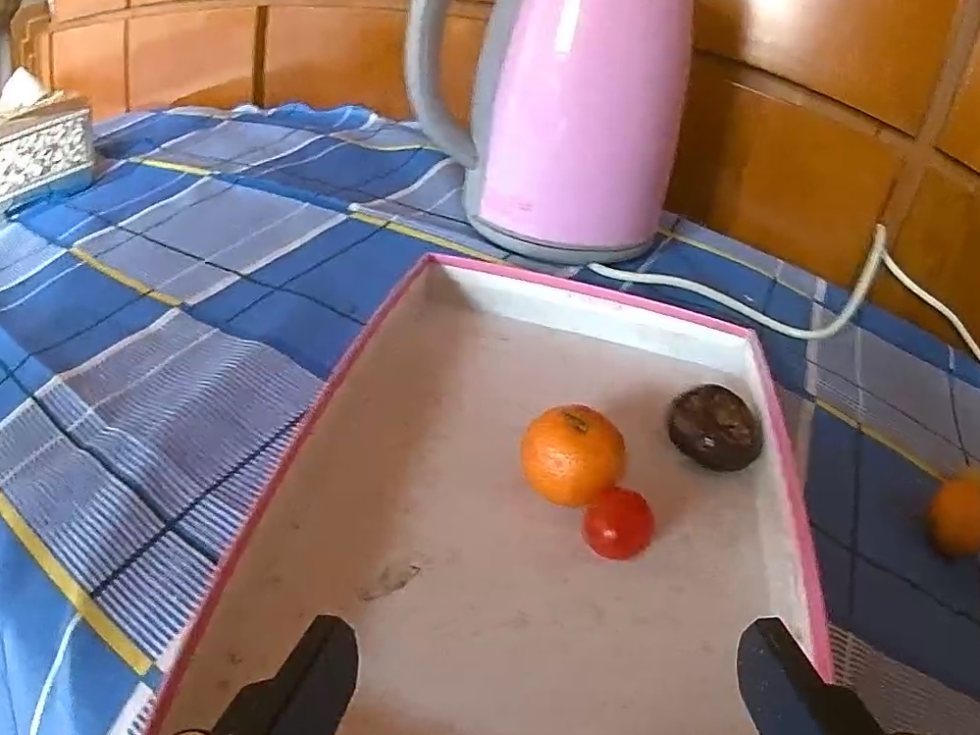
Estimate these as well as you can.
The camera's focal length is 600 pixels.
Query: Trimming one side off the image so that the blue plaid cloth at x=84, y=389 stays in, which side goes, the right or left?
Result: right
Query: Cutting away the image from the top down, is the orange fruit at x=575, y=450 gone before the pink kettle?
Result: no
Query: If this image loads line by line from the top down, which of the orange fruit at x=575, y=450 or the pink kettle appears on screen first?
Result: the pink kettle
